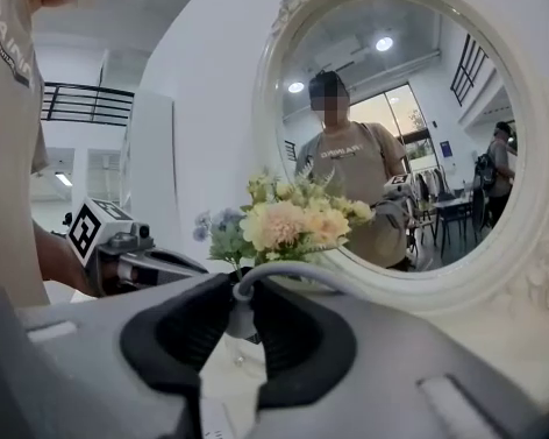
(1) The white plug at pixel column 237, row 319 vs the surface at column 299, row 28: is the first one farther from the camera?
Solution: no
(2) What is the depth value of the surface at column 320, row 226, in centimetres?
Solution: 21.2 centimetres
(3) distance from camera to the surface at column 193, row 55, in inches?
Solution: 25.1 inches
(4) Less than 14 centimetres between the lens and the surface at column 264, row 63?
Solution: no
